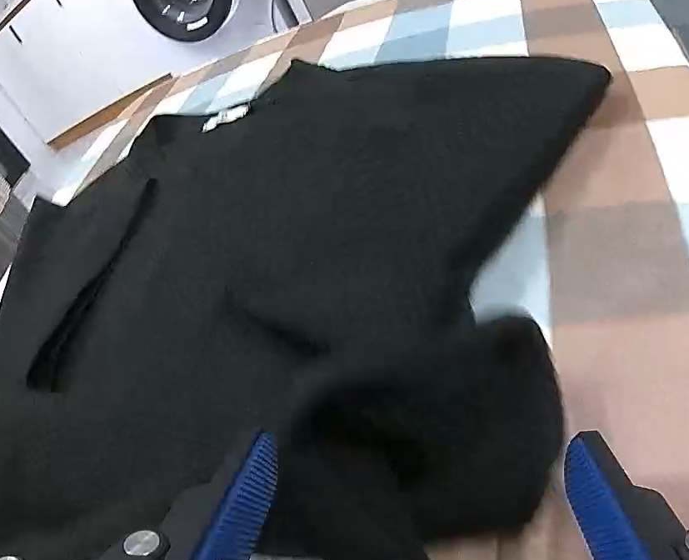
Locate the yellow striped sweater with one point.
no yellow striped sweater visible
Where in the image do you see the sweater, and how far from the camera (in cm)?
<273, 206>, 30.7 cm
